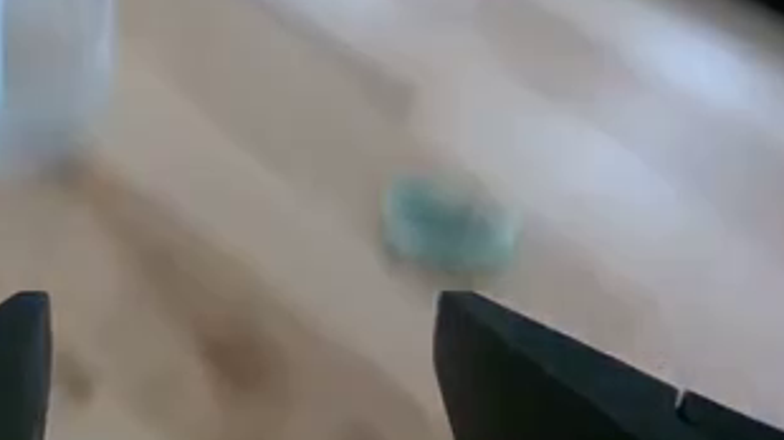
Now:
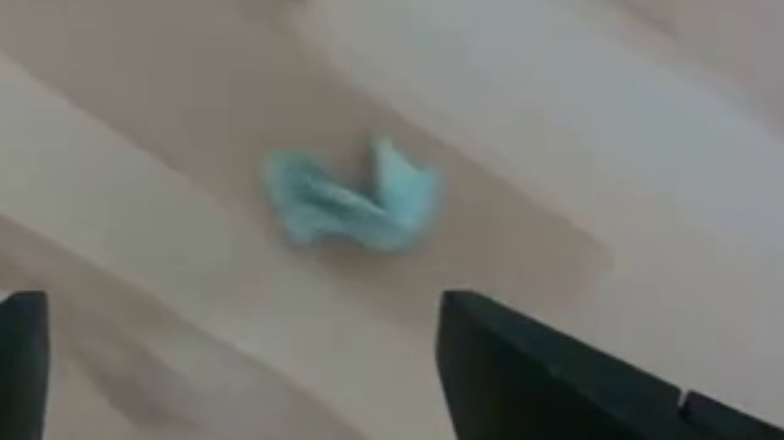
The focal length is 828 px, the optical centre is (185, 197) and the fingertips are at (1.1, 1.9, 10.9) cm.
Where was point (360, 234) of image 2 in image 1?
[453, 254]
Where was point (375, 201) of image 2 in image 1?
[466, 233]
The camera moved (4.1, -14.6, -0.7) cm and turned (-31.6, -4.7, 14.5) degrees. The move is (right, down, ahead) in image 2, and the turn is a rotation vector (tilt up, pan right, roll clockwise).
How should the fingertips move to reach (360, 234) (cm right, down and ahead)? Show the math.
Same point in image 1: (453, 254)
Lens distortion: small
Corrected for the turn = (453, 254) rotated by (31.6, 4.7, -14.5) degrees = (521, -338)
Shift in y = -338 - 234 = -572 px
Pixels from centre = -338 - 197 = -535 px
Depth = (focal length * move down - pixels from centre * move ahead) / shift = (828 * (-14.6) - (-535) * (-0.7)) / (-572) = (-12088.8 - 374.5) / (-572) = -12463.3 / (-572) = 21.8 cm
Right of the camera = (x - centre x) * depth / focal length = (360 - 185) * 21.8 / 828 = 4.6 cm
Down from the camera = (y - centre y) * depth / focal length = (234 - 197) * 21.8 / 828 = 1.0 cm
Offset = (right, down, depth) - fingertips = (4.6, 1.0, 21.8) - (1.1, 1.9, 10.9) = (3.5, -0.9, 10.9) cm
Would the fingertips close on that exact spot? no
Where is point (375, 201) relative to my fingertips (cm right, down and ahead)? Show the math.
Same point in image 1: (466, 233)
Lens distortion: small
Corrected for the turn = (466, 233) rotated by (31.6, 4.7, -14.5) degrees = (536, -372)
Shift in y = -372 - 201 = -573 px
Pixels from centre = -372 - 197 = -569 px
Depth = (focal length * move down - pixels from centre * move ahead) / shift = (828 * (-14.6) - (-569) * (-0.7)) / (-573) = (-12088.8 - 398.3) / (-573) = -12487.1 / (-573) = 21.8 cm
Right of the camera = (x - centre x) * depth / focal length = (375 - 185) * 21.8 / 828 = 5.0 cm
Down from the camera = (y - centre y) * depth / focal length = (201 - 197) * 21.8 / 828 = 0.1 cm
Offset = (right, down, depth) - fingertips = (5.0, 0.1, 21.8) - (1.1, 1.9, 10.9) = (3.9, -1.8, 10.9) cm
Would the fingertips close on that exact spot? no
